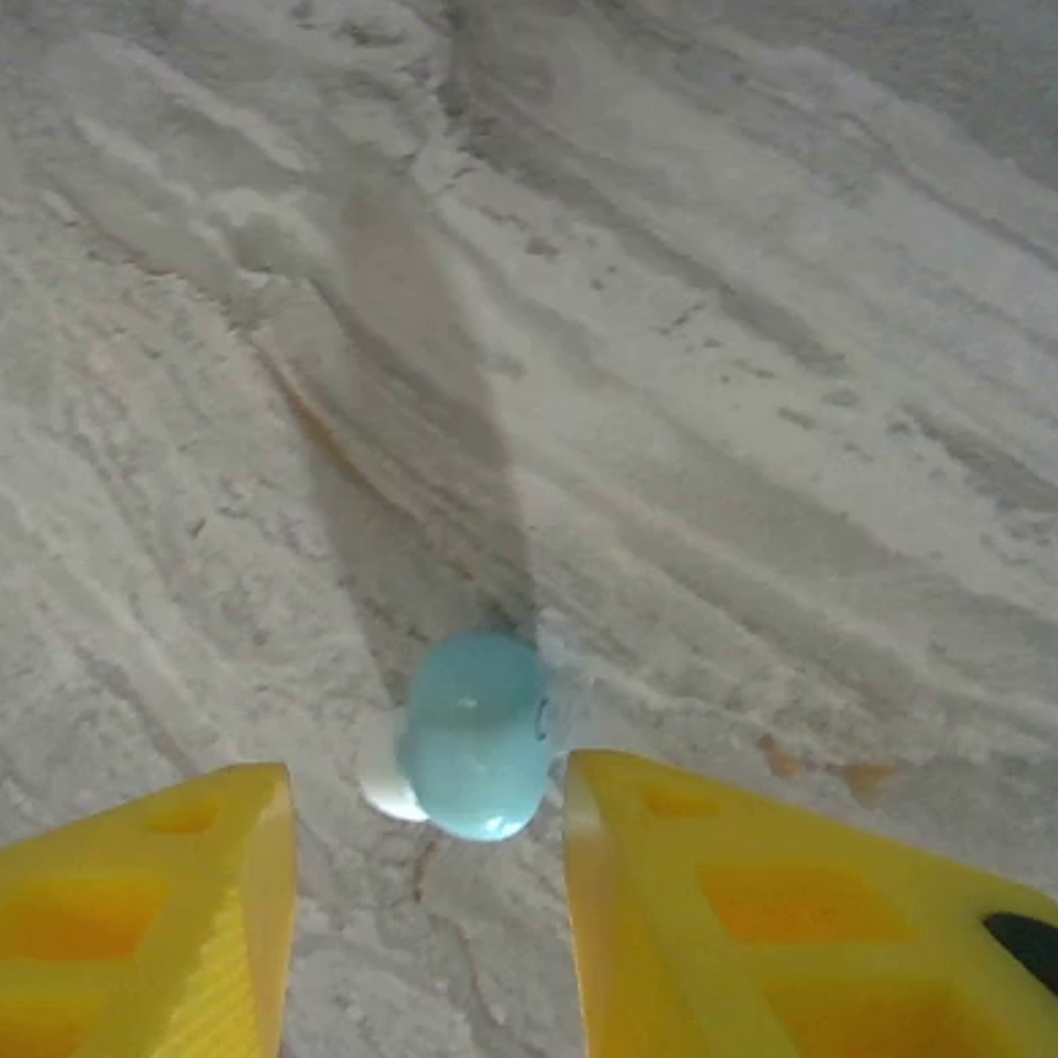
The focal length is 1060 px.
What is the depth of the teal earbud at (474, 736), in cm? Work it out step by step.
Physical size ≈ 2.0 cm
Edges: (474, 633), (474, 839)
Apparent size = 839 − 633 = 206 px
Depth = focal length × physical size ÷ apparent size = 1060 × 2.0 ÷ 206 = 10.3 cm
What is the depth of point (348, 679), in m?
0.127
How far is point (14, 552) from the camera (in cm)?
15.3
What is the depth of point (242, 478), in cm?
12.7
